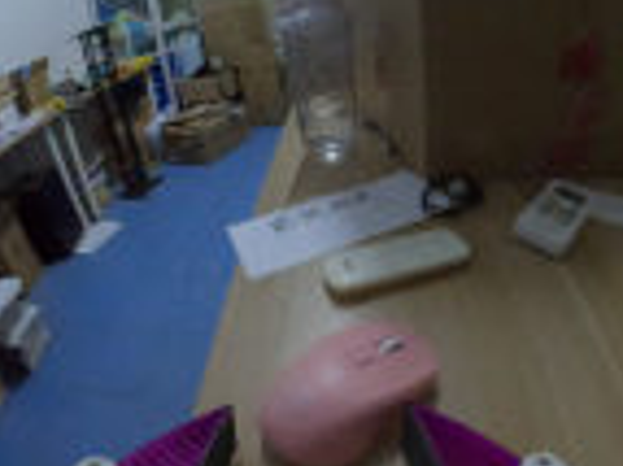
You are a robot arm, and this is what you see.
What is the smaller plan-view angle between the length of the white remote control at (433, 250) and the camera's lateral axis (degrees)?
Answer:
~13 deg
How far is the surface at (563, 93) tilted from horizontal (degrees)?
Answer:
~89 deg
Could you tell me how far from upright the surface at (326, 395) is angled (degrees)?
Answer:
~81 deg
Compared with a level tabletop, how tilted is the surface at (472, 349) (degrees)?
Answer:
~0 deg
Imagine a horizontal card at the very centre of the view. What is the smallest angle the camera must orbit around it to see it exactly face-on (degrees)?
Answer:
~56 deg
